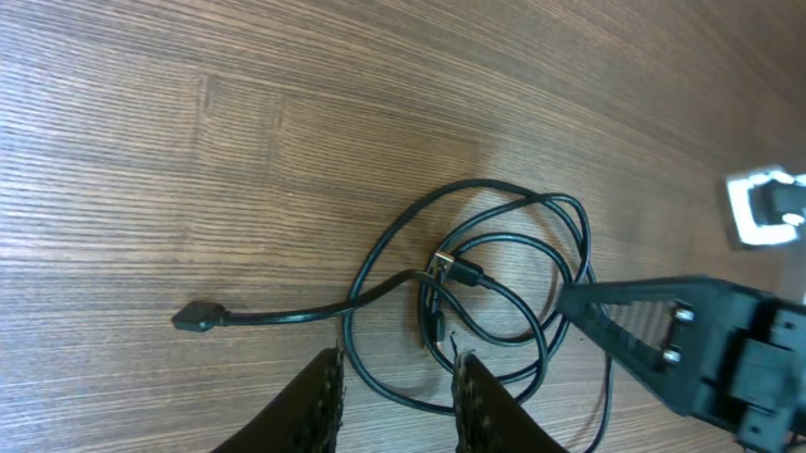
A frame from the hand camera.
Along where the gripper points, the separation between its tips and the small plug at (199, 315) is 86 millimeters.
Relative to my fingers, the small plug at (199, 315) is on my left.
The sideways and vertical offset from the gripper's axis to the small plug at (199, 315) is 98 millimeters to the left and 52 millimeters down.
